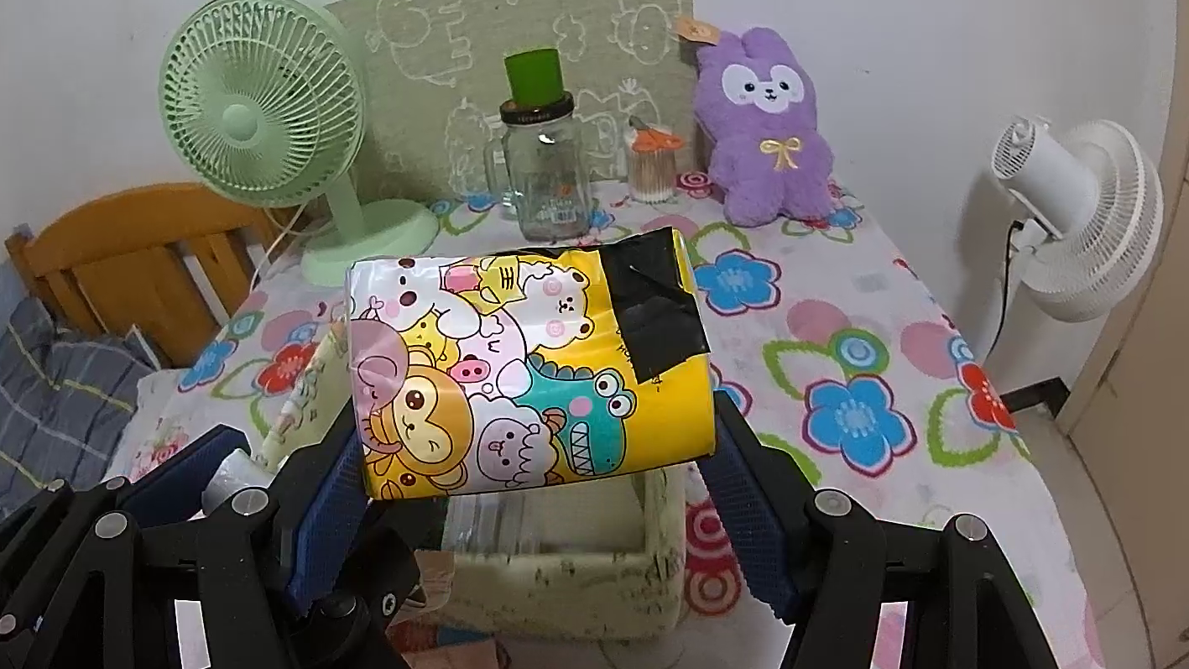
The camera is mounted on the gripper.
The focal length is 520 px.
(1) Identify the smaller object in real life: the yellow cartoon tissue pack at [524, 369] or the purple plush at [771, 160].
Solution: The yellow cartoon tissue pack
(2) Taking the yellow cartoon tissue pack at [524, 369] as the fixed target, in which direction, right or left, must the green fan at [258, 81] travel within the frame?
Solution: Right
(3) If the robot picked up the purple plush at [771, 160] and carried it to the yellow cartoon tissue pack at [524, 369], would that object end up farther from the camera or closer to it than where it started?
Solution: Closer
